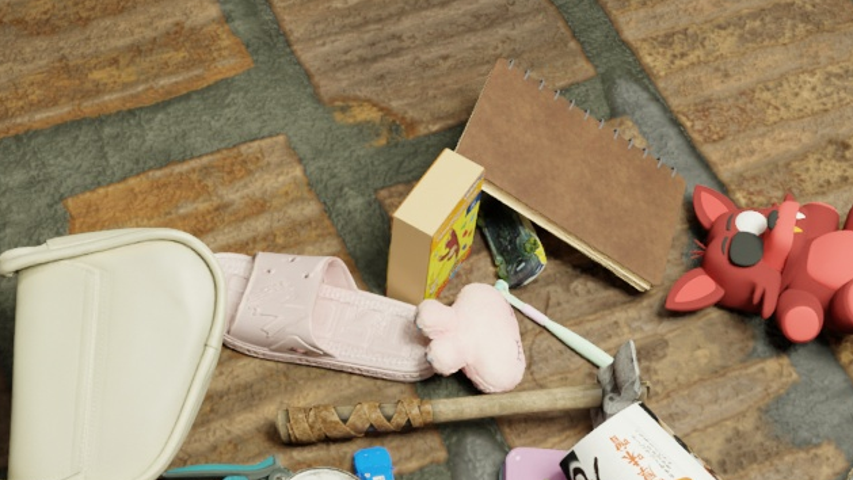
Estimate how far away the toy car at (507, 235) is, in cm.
117.9
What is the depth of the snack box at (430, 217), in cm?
111.9
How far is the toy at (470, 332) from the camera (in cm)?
110.2
